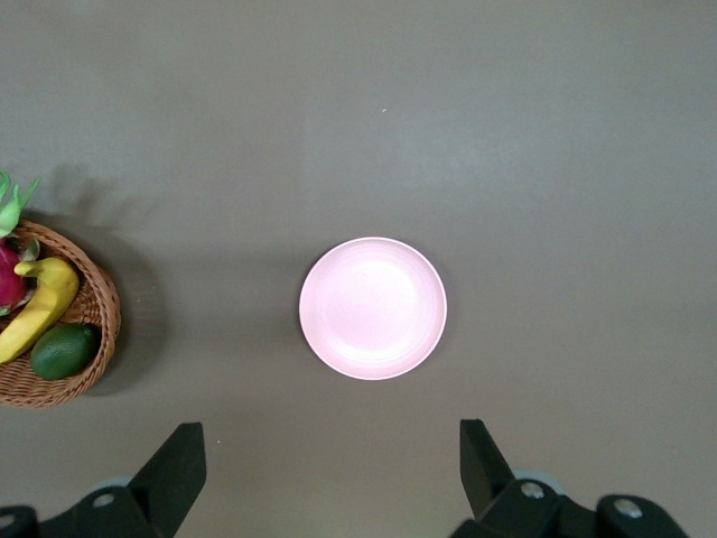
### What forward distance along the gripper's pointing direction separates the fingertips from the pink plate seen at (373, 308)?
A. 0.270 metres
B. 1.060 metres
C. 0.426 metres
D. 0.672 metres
C.

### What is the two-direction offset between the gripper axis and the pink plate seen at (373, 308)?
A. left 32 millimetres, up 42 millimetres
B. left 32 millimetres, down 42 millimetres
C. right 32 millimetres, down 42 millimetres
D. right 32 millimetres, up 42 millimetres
C.

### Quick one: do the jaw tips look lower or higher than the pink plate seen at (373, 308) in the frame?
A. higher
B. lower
B.

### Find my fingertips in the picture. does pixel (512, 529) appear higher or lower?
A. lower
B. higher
A.

